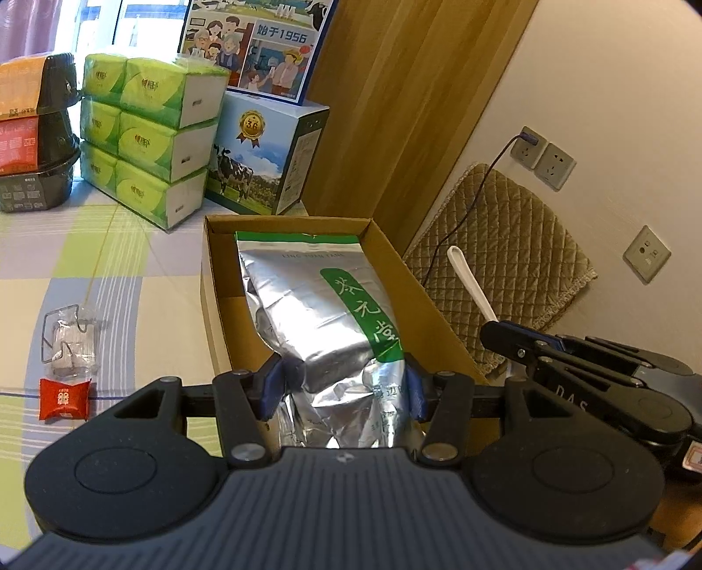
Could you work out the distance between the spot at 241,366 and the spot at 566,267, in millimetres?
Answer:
Best guess: 617 mm.
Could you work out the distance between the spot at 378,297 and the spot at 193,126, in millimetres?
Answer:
Best guess: 381 mm.
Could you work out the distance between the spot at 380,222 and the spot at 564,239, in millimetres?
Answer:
Best guess: 505 mm.
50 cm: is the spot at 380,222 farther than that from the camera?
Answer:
Yes
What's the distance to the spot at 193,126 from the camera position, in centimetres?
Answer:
Around 37.6 cm.
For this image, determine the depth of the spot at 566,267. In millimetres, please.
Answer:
The camera is 557 mm from the spot at 566,267.
